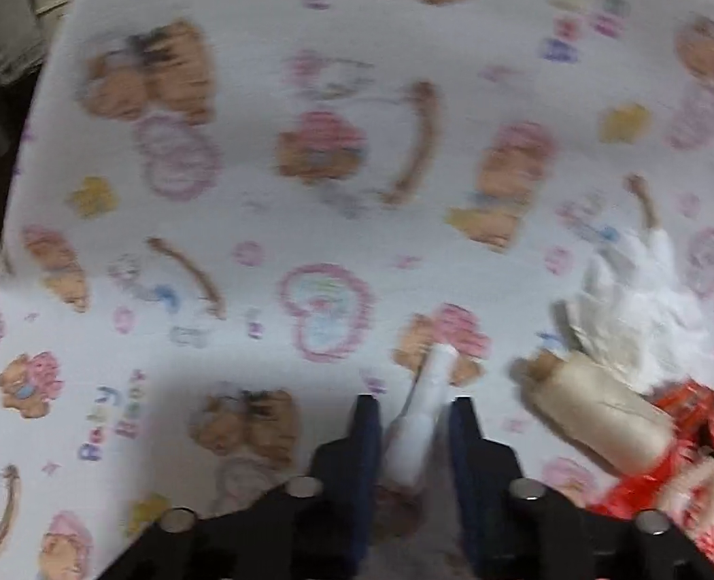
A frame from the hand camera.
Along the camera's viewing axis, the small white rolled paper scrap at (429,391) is 0.131 m out.
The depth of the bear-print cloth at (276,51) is 0.088 m.
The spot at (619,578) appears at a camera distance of 0.053 m.
